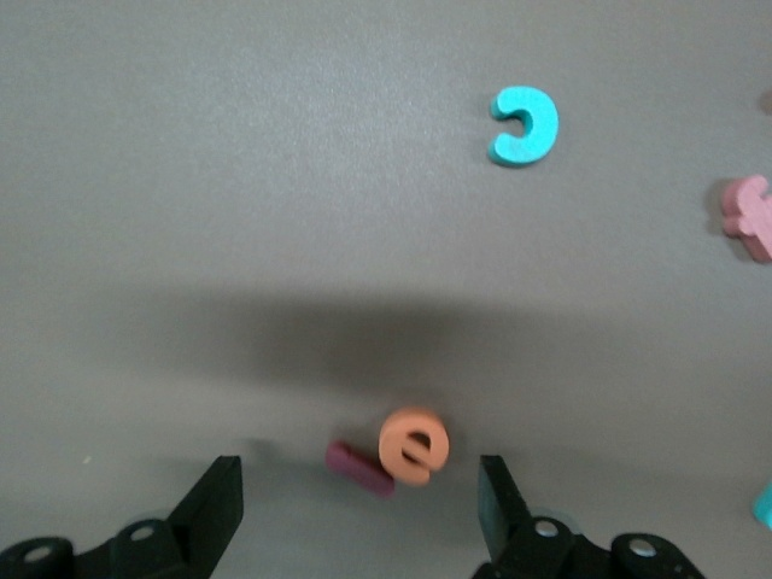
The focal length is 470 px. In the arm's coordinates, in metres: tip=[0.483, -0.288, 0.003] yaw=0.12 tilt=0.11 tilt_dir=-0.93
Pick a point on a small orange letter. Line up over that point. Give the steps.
Small orange letter: pixel (408, 458)
Where the gripper would land: (360, 464)
Gap right in the picture: about 0.018 m
Gap up in the picture: about 0.001 m
Picture right, in the arm's axes = (cos(yaw), sin(yaw)) = (cos(0.12), sin(0.12)) = (0.993, 0.120)
Picture up, in the arm's axes = (-sin(yaw), cos(yaw)) = (-0.120, 0.993)
Move = gap right * picture right + gap up * picture up = 0.018 * (0.993, 0.120) + 0.001 * (-0.120, 0.993) = (0.018, 0.003) m
New position = tip + move = (0.483, -0.288) + (0.018, 0.003) = (0.501, -0.285) m
Length of the move = sqrt(0.018^2 + 0.003^2) = 0.018 m
Lined up to begin with (within 0.02 m)? 0.018 < 0.02, so yes
